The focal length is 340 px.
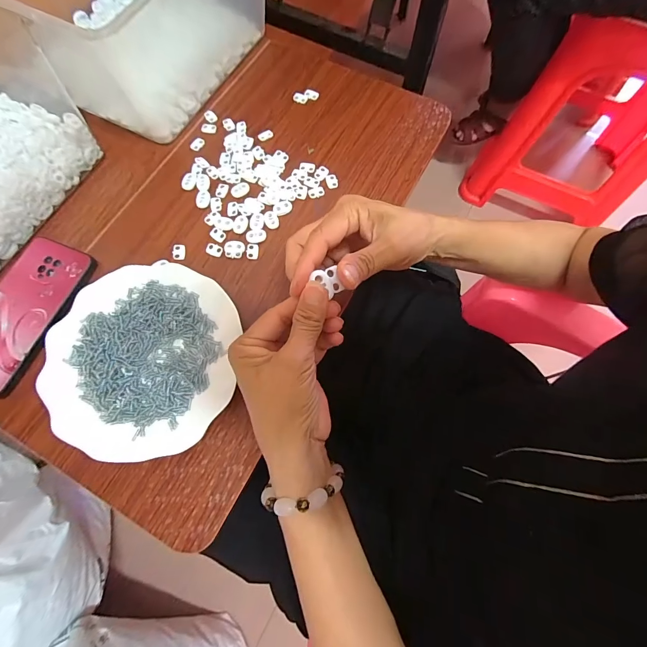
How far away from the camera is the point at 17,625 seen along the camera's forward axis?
48.4 centimetres

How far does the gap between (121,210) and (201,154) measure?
0.117 meters

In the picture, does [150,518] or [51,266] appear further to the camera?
[51,266]

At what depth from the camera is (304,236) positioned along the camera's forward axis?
0.273 metres

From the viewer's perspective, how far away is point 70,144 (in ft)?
1.274

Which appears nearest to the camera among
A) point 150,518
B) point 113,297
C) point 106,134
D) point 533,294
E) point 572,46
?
point 150,518

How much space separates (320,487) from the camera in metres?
0.222

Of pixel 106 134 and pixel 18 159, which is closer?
pixel 18 159

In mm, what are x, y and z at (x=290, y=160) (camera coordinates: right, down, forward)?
(-40, -201, 418)

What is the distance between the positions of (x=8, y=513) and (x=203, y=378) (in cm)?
46.2

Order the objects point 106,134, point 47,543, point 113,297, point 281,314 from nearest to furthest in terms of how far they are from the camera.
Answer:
1. point 281,314
2. point 113,297
3. point 106,134
4. point 47,543

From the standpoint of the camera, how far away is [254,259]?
1.240ft

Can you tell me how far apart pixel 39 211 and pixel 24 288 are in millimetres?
95

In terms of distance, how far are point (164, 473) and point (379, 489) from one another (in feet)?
0.801

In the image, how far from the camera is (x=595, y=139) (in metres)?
1.065

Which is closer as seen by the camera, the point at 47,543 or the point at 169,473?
the point at 169,473

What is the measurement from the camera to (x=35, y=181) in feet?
1.225

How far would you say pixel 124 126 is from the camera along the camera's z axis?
16.90 inches

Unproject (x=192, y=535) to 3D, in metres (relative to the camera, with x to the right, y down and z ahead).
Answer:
(-0.114, 0.185, 0.296)

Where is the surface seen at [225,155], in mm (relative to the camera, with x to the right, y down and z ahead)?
(-122, -209, 421)

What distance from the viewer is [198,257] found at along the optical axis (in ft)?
1.241

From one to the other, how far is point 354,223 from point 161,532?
0.306 metres

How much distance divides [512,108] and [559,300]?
700 mm
